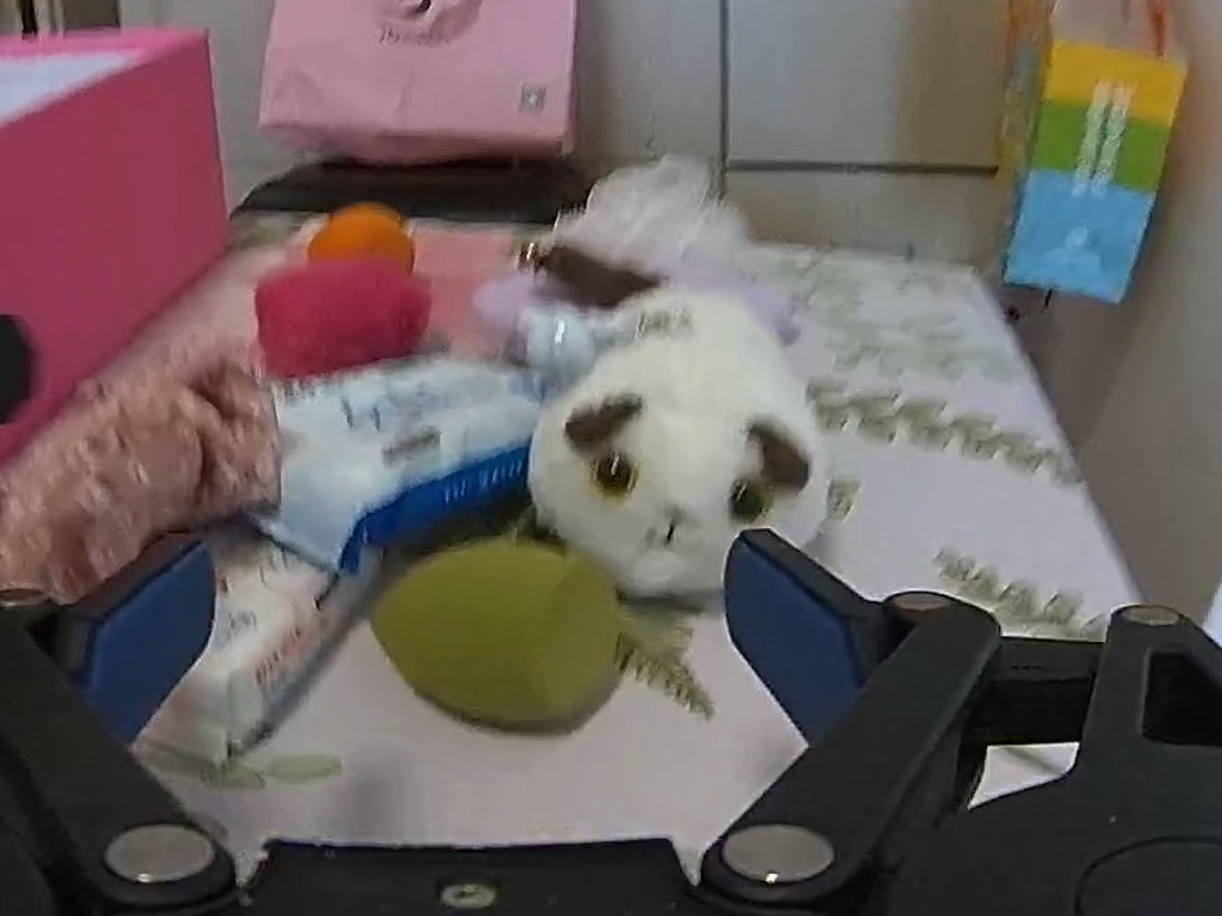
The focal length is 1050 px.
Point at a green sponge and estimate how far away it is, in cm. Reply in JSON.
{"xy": [495, 634], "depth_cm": 21.6}
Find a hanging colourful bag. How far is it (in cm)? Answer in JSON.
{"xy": [1096, 170], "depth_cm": 64.0}
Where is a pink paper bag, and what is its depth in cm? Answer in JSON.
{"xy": [420, 47], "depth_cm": 99.6}
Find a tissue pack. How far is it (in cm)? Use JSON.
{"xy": [399, 457], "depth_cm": 26.1}
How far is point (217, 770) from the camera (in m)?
0.209
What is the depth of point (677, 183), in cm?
42.0
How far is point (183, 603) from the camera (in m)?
0.123
